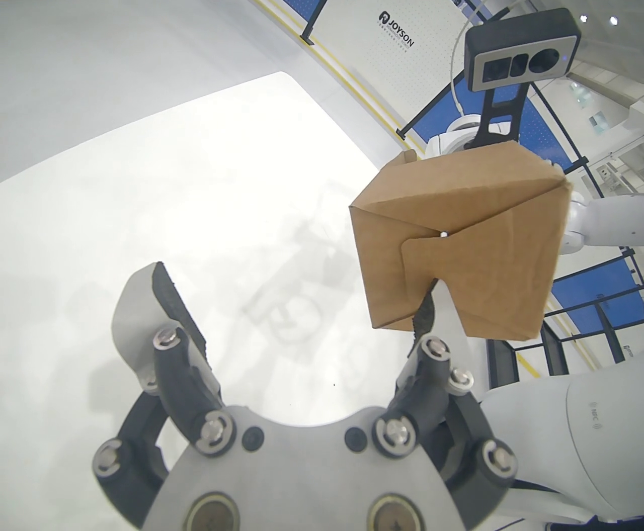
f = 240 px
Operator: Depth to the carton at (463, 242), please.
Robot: About 4.2 in
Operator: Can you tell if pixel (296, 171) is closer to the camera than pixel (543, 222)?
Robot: No
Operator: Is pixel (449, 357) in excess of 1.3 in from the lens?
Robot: Yes
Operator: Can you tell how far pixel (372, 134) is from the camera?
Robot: About 91.6 in
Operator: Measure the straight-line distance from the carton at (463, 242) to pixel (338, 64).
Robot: About 124.1 in
